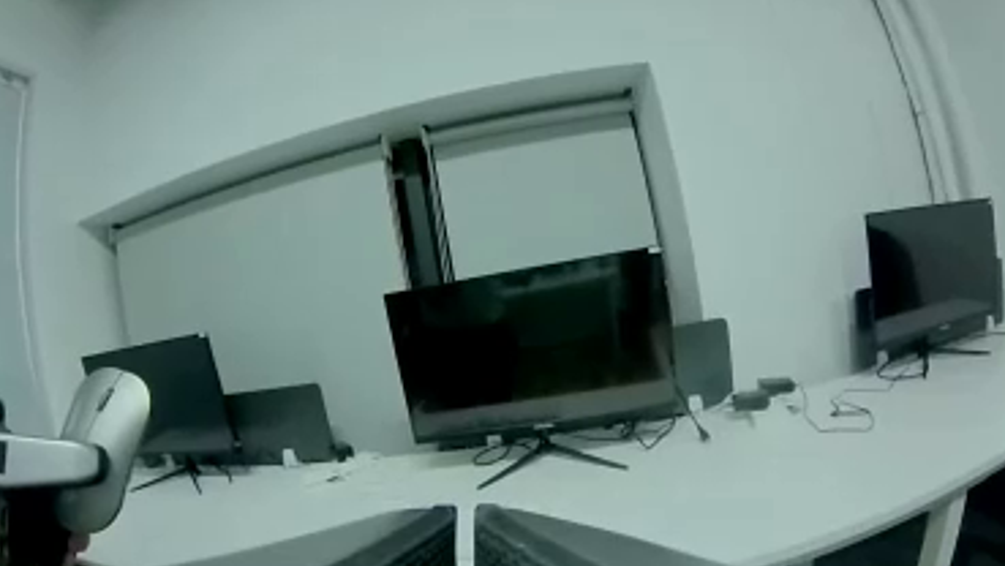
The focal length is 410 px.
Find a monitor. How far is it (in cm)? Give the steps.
Location: (567, 346)
Edge pixels: (403, 373), (671, 328)
Apparent span = √((671 − 403)² + (373 − 328)²) = 272 px
Actual span ≈ 60.2 cm
Depth = focal length × actual span / apparent span = 410 × 60.2 / 272 = 90.7 cm
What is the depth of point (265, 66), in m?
1.167
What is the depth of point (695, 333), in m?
0.999
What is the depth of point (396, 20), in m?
1.113
